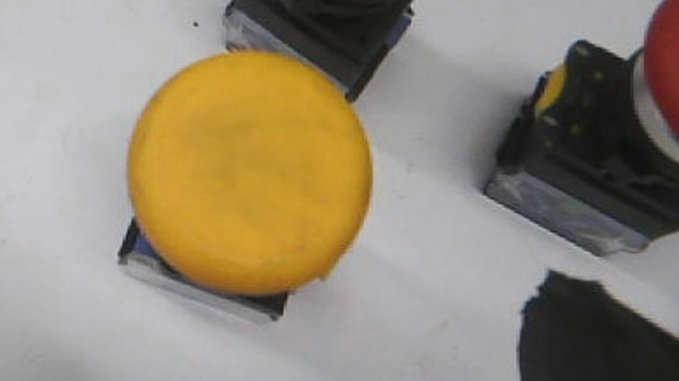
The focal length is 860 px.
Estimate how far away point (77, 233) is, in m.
0.201
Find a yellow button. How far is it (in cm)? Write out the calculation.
Position in the image: (249, 161)
Edges: (128, 173), (370, 173)
Size in the image = 370 - 128 = 242 px
Real size ≈ 3.8 cm
Distance from the camera = focal length × real size / size in the image = 860 × 3.8 / 242 = 13.5 cm
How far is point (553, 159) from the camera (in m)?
0.183
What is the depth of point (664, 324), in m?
0.212
